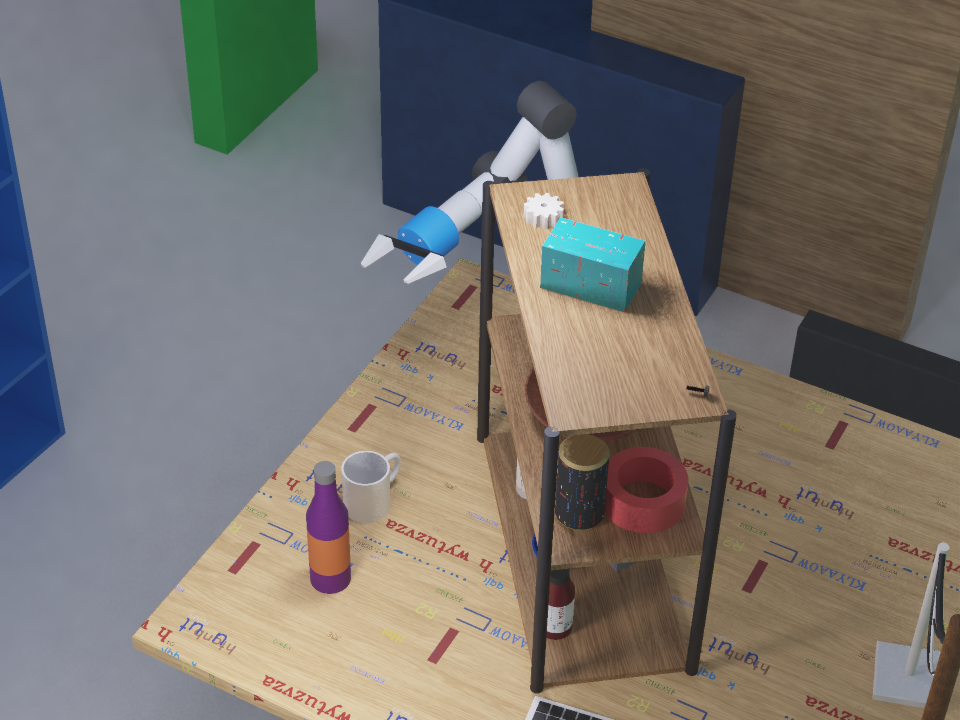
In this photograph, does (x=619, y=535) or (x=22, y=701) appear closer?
(x=619, y=535)

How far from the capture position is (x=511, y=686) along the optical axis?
105.19 inches

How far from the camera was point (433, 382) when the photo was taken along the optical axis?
10.233 ft

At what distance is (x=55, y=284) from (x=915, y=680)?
258.4cm

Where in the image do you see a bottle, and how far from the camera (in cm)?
[328,534], 270.1 cm

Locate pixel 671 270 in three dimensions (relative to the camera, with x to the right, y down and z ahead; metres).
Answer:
(0.255, -0.119, 2.553)

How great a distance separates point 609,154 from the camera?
436.2cm

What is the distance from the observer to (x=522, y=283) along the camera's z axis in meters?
2.528

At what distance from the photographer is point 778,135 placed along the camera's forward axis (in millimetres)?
4255

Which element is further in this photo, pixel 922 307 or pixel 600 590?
pixel 922 307

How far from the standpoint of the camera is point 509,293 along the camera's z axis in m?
3.284

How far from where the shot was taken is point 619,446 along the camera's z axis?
8.720ft

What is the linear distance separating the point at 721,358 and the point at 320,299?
1.598 meters

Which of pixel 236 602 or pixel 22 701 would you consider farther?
pixel 22 701

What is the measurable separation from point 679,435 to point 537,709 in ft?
1.962

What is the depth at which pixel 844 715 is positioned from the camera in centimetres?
264.5

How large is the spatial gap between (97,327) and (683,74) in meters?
1.471

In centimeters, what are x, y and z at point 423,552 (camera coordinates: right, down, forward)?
(-8.4, 28.6, 285.0)
